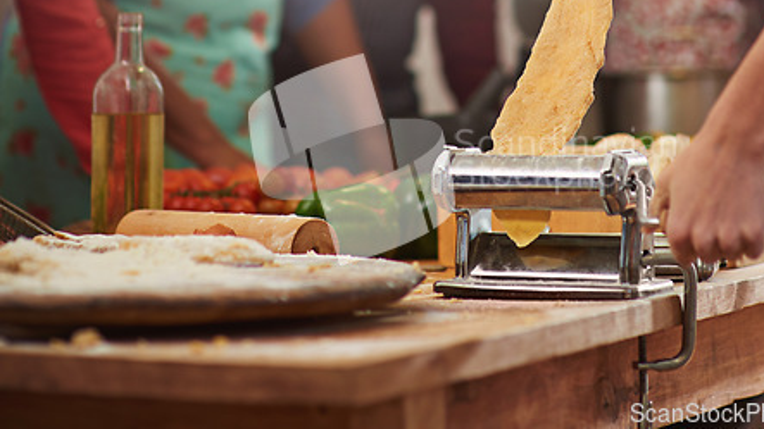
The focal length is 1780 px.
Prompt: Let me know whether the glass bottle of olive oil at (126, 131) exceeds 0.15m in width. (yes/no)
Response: no

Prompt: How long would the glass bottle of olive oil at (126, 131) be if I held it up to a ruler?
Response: Looks like 0.25m.

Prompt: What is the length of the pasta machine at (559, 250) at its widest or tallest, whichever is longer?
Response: Roughly 0.27m at its longest.

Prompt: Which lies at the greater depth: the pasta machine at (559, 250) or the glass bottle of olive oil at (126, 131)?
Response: The glass bottle of olive oil is further.

